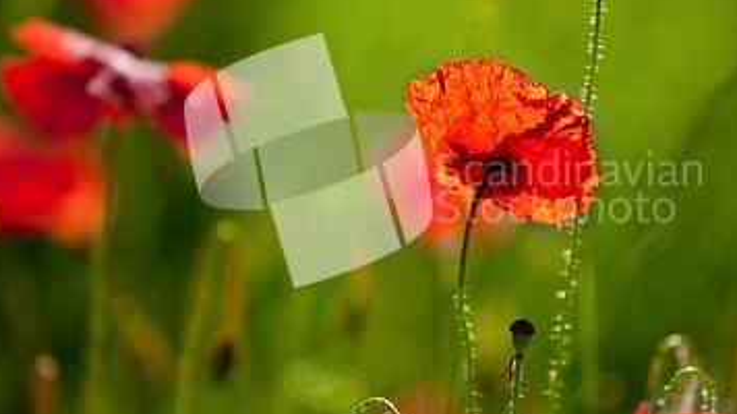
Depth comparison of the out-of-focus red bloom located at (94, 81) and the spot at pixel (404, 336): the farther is the spot at pixel (404, 336).
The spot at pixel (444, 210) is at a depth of 94.7 centimeters.
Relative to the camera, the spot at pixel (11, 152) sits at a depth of 101.0 centimeters.
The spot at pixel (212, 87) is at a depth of 82.5 centimeters.
